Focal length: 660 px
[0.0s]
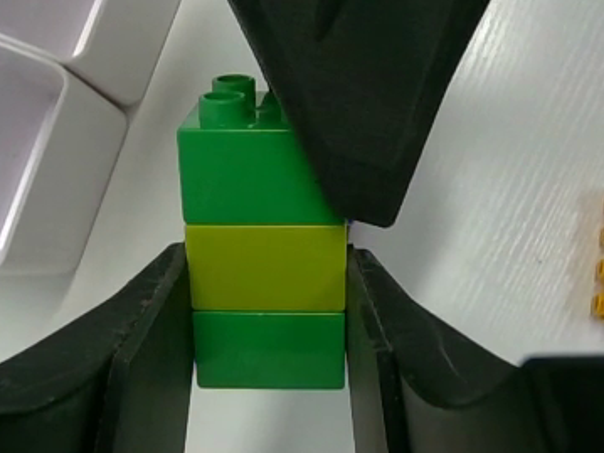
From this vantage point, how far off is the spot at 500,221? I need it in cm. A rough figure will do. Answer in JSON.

{"value_cm": 31}

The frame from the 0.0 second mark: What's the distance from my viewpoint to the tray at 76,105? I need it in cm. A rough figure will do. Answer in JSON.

{"value_cm": 29}

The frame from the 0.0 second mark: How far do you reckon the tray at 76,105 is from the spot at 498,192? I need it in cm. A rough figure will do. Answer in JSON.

{"value_cm": 20}

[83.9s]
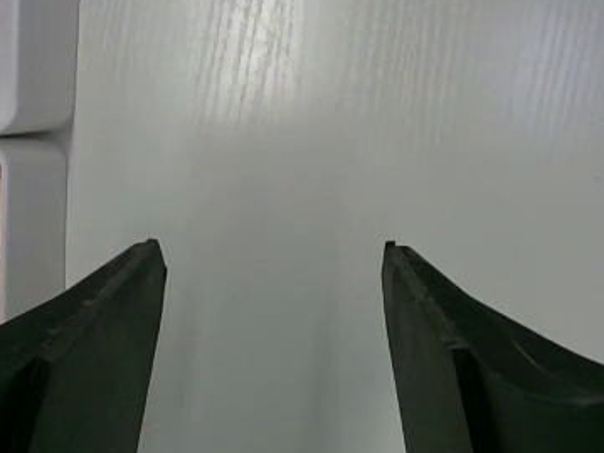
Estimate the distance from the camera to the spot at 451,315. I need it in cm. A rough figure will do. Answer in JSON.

{"value_cm": 10}

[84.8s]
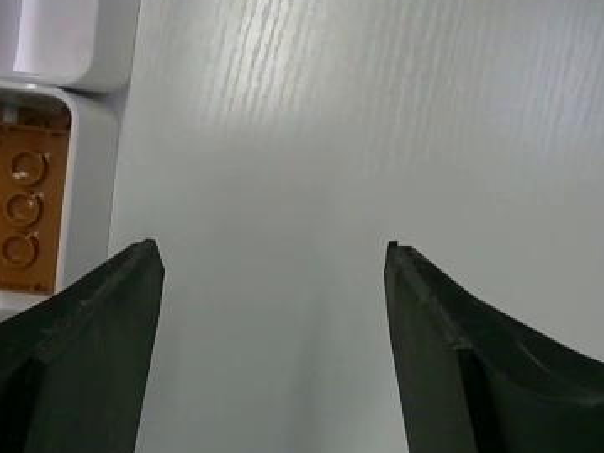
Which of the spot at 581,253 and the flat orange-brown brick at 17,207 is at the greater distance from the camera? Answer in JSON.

{"value": "spot at 581,253"}

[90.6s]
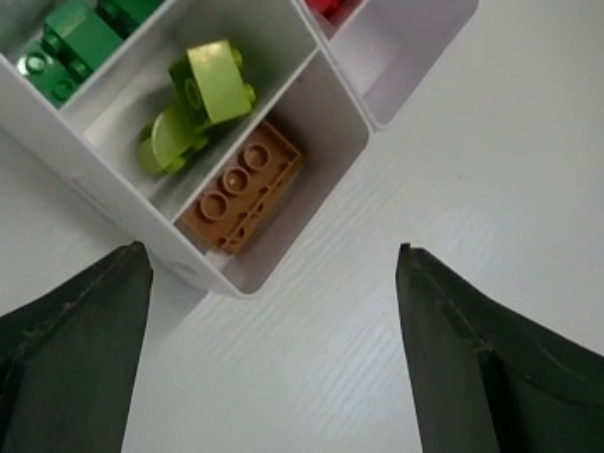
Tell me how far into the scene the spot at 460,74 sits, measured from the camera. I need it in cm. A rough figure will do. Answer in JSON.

{"value_cm": 39}

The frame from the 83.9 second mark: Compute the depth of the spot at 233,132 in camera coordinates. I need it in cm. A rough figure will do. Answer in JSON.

{"value_cm": 27}

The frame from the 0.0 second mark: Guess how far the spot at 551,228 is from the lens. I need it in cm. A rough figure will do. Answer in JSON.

{"value_cm": 31}

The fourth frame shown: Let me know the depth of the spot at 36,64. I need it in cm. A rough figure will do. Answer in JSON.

{"value_cm": 28}

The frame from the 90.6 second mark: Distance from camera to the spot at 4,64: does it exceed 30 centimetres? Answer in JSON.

{"value": false}

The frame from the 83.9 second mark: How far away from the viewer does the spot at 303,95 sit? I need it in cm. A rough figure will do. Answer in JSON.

{"value_cm": 27}

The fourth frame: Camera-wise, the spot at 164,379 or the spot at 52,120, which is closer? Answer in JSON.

{"value": "spot at 52,120"}

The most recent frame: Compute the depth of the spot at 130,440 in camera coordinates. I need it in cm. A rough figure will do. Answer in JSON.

{"value_cm": 31}

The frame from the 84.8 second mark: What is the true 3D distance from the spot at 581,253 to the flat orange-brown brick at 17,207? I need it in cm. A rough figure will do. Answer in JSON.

{"value_cm": 23}

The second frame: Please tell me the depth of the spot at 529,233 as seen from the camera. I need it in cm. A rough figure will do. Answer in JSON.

{"value_cm": 29}

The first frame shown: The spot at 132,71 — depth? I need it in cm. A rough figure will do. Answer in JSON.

{"value_cm": 32}

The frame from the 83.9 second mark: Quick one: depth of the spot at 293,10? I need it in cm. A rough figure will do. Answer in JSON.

{"value_cm": 27}

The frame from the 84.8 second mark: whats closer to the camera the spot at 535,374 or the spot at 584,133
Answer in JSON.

{"value": "spot at 535,374"}

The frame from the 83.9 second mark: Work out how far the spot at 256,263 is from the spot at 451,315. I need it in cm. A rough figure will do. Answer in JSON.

{"value_cm": 18}

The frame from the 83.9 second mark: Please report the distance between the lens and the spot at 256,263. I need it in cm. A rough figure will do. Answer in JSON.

{"value_cm": 28}

